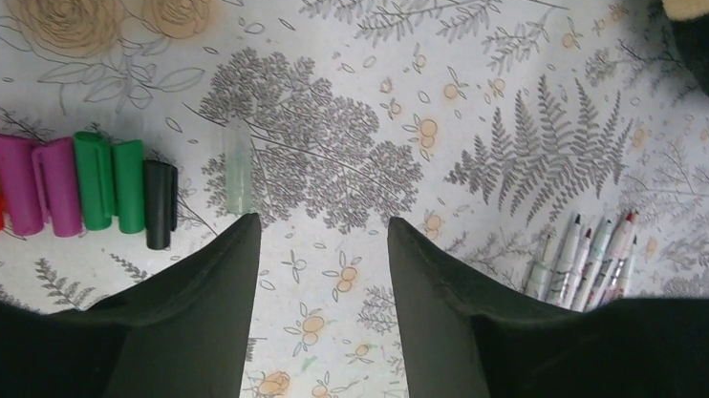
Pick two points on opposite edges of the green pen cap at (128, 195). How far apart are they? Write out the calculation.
True span ≈ 4.0 cm
Opposite edges: (127, 142), (129, 233)
Span in the image = √((129 - 127)² + (233 - 142)²) = 91 px
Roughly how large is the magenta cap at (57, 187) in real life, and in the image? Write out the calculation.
True span ≈ 4.1 cm
Opposite edges: (51, 141), (64, 237)
Span in the image = √((64 - 51)² + (237 - 141)²) = 97 px
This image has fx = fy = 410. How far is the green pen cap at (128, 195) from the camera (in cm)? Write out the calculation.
Depth = focal length × true span / span in the image = 410 × 4.0 / 91 = 18.0 cm
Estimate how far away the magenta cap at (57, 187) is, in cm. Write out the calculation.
Depth = focal length × true span / span in the image = 410 × 4.1 / 97 = 17.3 cm
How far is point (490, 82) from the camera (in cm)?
23.8
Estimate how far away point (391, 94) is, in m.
0.218
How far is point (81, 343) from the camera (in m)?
0.045
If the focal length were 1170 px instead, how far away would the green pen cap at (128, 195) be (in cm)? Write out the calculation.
Depth = focal length × true span / span in the image = 1170 × 4.0 / 91 = 51.4 cm
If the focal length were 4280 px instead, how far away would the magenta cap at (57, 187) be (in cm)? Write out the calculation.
Depth = focal length × true span / span in the image = 4280 × 4.1 / 97 = 180.9 cm
